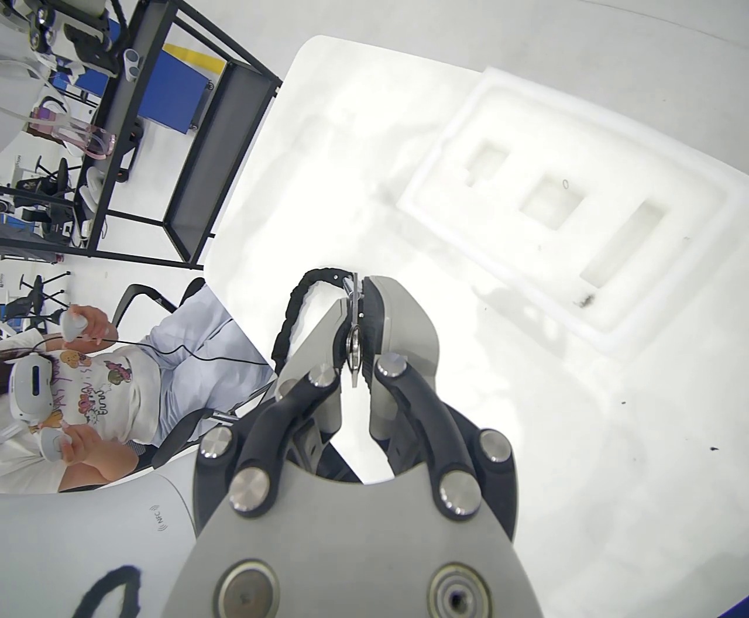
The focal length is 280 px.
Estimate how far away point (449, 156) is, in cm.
36.5
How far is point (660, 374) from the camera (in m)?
0.271
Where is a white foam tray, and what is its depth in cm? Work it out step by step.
Location: (581, 206)
Opposite edges: (511, 286), (629, 119)
Size in the image = sqrt((629 - 511)^2 + (286 - 119)^2) = 204 px
Physical size: about 21.0 cm
Distance from the camera = focal length * physical size / size in the image = 280 * 21.0 / 204 = 28.8 cm
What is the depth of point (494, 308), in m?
0.361
